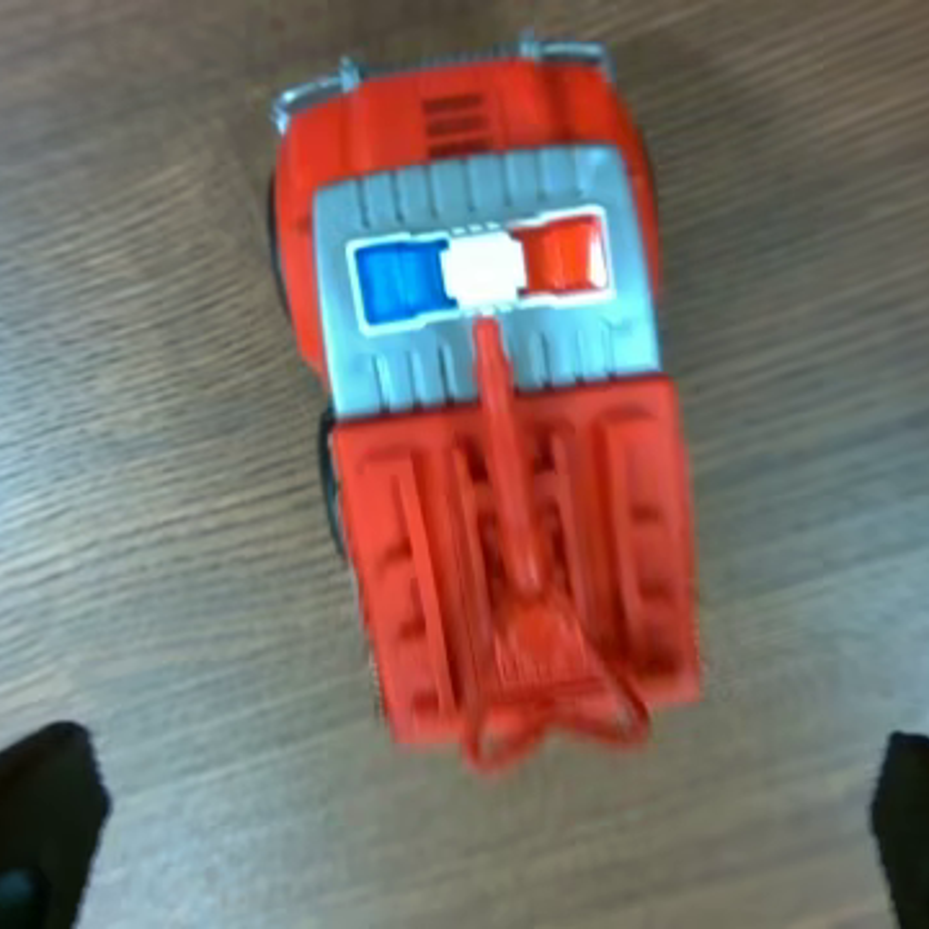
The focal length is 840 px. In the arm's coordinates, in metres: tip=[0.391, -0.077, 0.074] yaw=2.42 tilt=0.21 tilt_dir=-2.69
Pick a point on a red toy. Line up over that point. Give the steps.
Red toy: pixel (460, 194)
Spot straight below the gripper: (476, 707)
Error right in the picture: about -0.002 m
Error up in the picture: about 0.064 m
Picture right, in the arm's axes = (cos(yaw), sin(yaw)) = (cos(2.42), sin(2.42)) = (-0.751, 0.661)
Picture up, in the arm's axes = (-sin(yaw), cos(yaw)) = (-0.661, -0.751)
Move = error right * picture right + error up * picture up = -0.002 * (-0.751, 0.661) + 0.064 * (-0.661, -0.751) = (-0.041, -0.049) m
New position = tip + move = (0.391, -0.077) + (-0.041, -0.049) = (0.350, -0.126) m
Length of the move = sqrt((-0.041)^2 + (-0.049)^2) = 0.064 m
Already lined up (within 0.02 m)? 0.064 >= 0.02, so no
